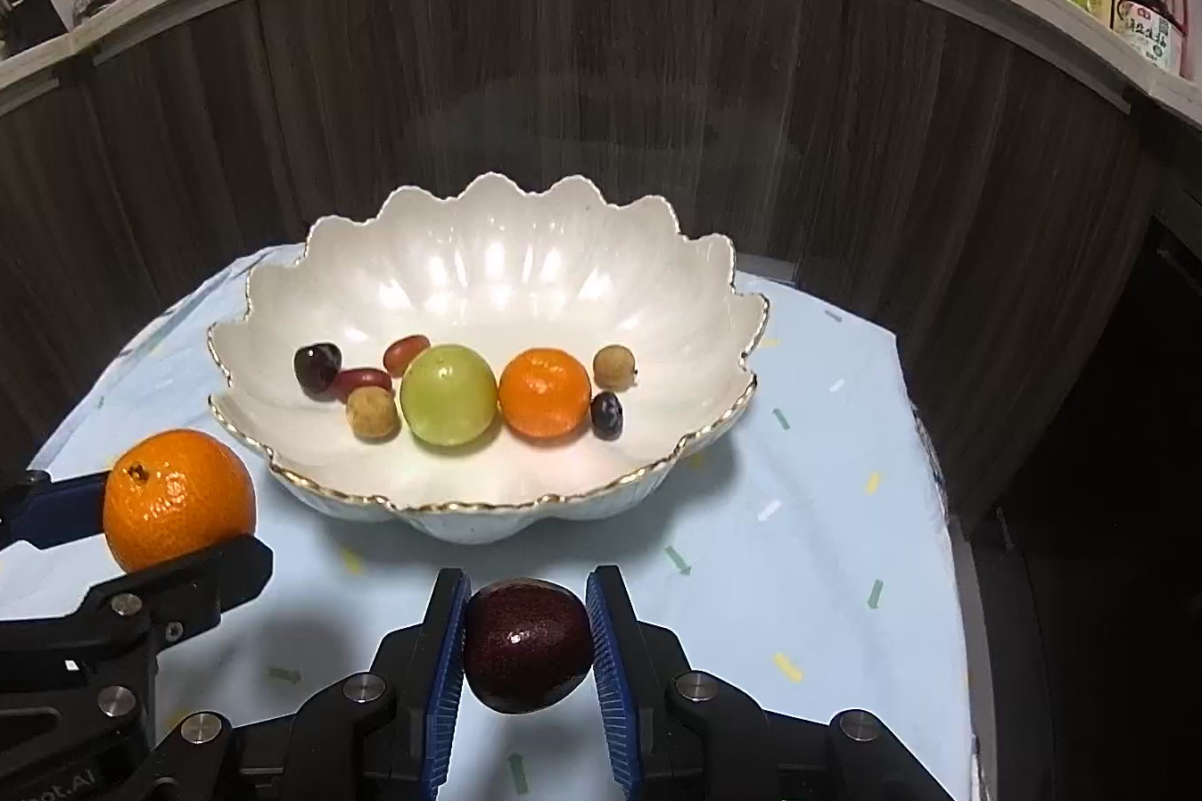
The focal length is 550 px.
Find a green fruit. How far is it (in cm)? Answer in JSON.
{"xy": [447, 391], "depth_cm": 25.2}
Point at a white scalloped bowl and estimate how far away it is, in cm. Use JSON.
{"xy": [501, 269], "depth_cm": 36.7}
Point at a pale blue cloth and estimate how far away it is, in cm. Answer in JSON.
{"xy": [784, 524], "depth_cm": 23.5}
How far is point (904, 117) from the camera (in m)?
0.353
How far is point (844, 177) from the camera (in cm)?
42.1
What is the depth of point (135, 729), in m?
0.063
